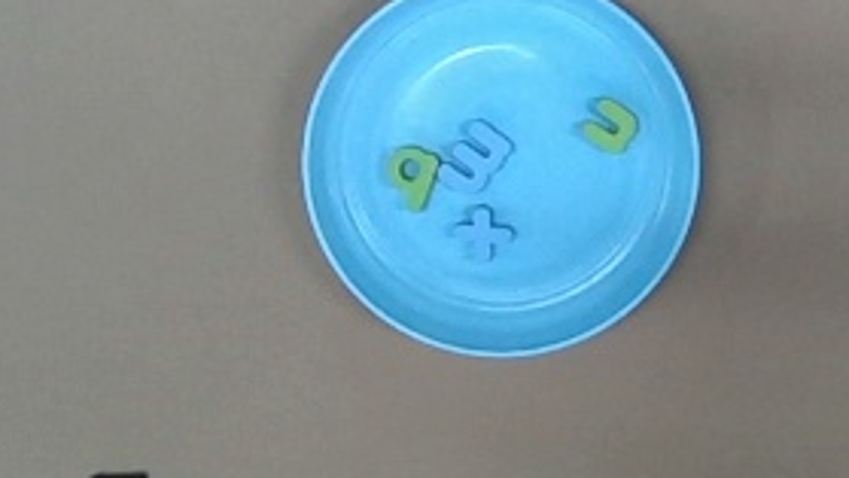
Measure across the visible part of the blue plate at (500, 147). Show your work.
Real span ≈ 19.9 cm
Opposite edges: (305, 162), (698, 162)
Span in pixels = 698 - 305 = 393 px
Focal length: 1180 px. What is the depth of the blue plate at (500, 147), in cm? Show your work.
Depth = focal length * real span / span in pixels = 1180 * 19.9 / 393 = 59.8 cm
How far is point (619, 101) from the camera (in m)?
0.613
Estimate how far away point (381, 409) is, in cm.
64.1
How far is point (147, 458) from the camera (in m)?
0.638
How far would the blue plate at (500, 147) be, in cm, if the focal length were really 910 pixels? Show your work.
Depth = focal length * real span / span in pixels = 910 * 19.9 / 393 = 46.1 cm
